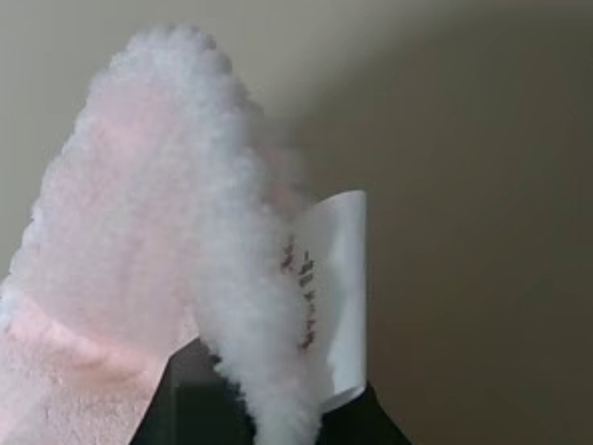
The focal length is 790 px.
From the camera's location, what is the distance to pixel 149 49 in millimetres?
101

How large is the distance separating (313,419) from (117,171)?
2.19 inches

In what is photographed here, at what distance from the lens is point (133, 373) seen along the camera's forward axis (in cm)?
12.0

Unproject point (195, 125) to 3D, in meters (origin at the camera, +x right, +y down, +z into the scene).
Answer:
(-0.011, -0.011, 0.089)

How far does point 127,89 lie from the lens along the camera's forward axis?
10.4 centimetres

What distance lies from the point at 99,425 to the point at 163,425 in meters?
0.059

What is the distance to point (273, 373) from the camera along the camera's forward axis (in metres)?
0.071

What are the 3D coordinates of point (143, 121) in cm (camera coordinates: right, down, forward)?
(-2.0, -1.3, 10.3)

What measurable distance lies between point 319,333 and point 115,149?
4.9 cm

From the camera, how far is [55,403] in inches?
4.95

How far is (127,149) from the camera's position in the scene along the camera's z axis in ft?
0.351

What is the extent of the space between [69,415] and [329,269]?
0.218 feet

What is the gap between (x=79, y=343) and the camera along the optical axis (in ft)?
0.413

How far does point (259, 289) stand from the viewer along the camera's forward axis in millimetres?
74

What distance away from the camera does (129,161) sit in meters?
0.108

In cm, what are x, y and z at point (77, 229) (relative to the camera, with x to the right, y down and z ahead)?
(-3.5, 0.1, 12.5)
